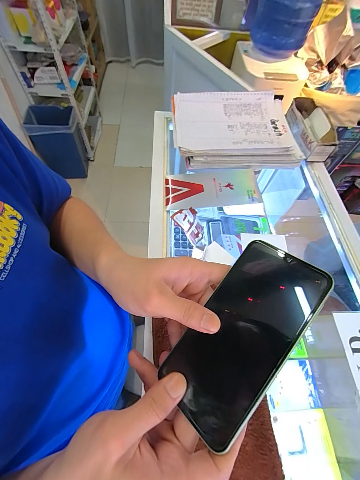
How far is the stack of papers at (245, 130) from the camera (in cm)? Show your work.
Endpoints: (173, 132), (290, 130)
Actual span ≈ 27.2 cm
Span in pixels = √((290 - 173)² + (132 - 130)²) = 117 px
Focal length ≈ 220 px
Distance = focal length × actual span / span in pixels = 220 × 27.2 / 117 = 51.1 cm
